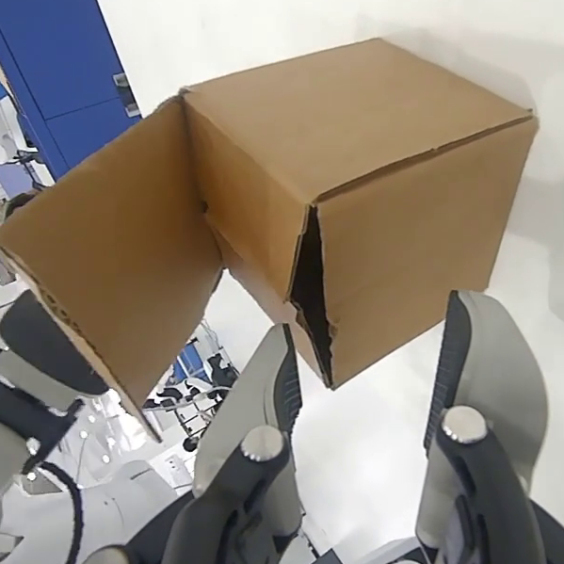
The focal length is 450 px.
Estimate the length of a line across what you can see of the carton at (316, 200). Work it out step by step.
True span ≈ 14.7 cm
Endpoints: (92, 363), (475, 86)
Span in the image = sqrt((475 - 92)^2 + (363 - 86)^2) = 473 px
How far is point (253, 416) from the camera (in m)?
0.10
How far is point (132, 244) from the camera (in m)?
0.14
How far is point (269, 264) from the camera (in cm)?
13.1
